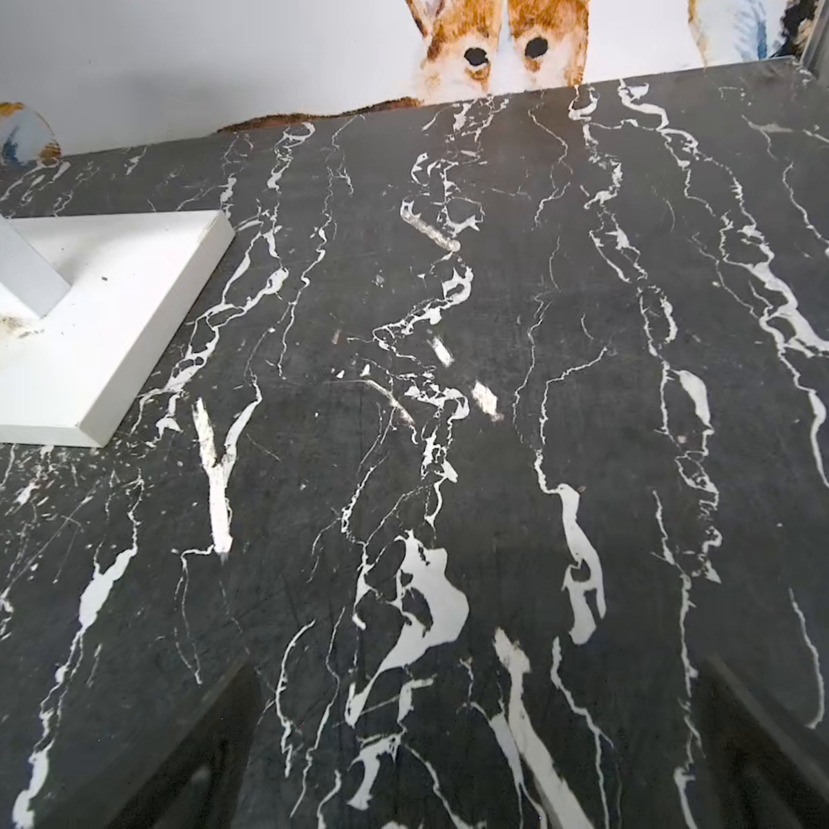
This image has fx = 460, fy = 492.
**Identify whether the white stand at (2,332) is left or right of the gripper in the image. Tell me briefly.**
For the white stand at (2,332), it's left.

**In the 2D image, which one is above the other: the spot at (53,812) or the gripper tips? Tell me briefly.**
The gripper tips appear above the spot at (53,812) in the 2D image.

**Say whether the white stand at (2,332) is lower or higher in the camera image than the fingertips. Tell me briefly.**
In the camera image, the white stand at (2,332) appears higher than the fingertips.

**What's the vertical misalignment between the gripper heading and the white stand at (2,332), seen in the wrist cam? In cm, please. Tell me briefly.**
It's 1.8 centimetres up.

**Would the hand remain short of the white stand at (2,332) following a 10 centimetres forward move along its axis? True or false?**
true

